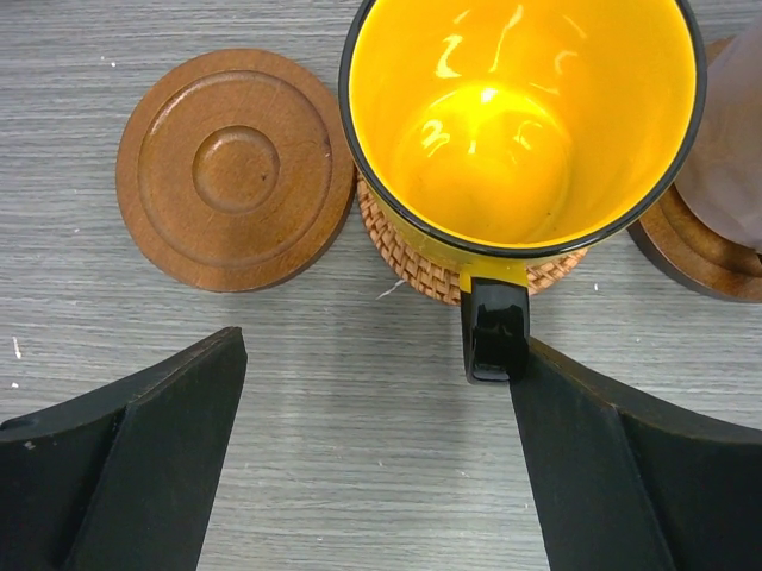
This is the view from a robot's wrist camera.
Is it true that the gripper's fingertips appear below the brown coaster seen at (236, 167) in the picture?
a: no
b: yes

b

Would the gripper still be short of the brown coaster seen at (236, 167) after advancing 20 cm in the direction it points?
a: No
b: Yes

a

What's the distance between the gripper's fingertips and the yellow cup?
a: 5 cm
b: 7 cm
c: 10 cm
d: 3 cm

c

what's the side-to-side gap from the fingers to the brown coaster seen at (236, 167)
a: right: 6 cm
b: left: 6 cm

b

